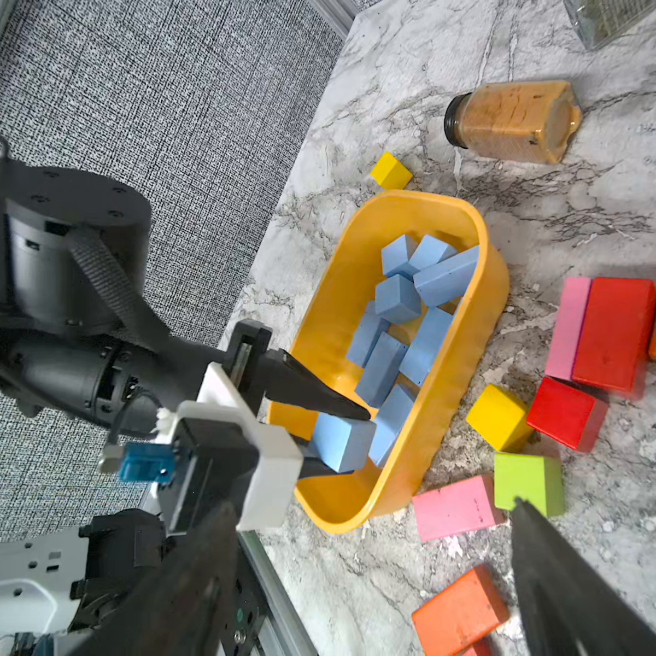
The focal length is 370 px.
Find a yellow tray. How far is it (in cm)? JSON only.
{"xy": [341, 502], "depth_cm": 29.6}
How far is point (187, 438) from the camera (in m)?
0.138
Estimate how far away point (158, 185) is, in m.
0.610
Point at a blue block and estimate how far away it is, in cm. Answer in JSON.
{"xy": [443, 281], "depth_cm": 29.3}
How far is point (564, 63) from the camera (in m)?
0.321
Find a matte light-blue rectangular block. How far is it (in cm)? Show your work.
Pixel: (421, 353)
Edge pixels: (409, 379), (443, 310)
Size in the image = √((443 - 409)² + (379 - 310)²) = 77 px
Physical size ≈ 6.1 cm
Distance = focal length × physical size / size in the image = 370 × 6.1 / 77 = 29.3 cm
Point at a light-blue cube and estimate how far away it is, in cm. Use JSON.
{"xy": [399, 306], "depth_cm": 32.7}
